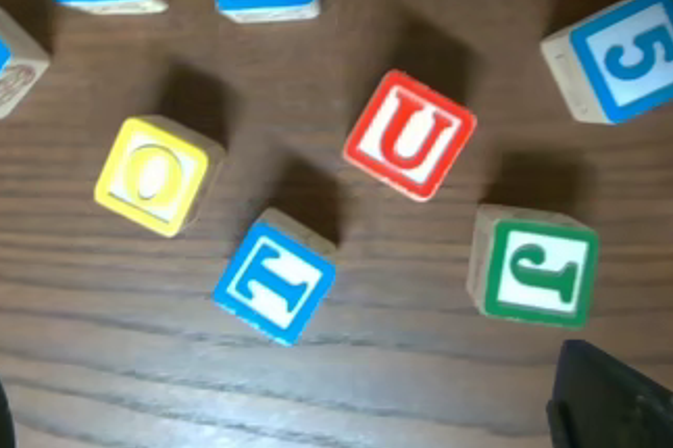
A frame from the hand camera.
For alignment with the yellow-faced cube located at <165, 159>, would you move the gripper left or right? Left
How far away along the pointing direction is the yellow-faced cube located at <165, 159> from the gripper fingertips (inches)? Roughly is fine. 5 in
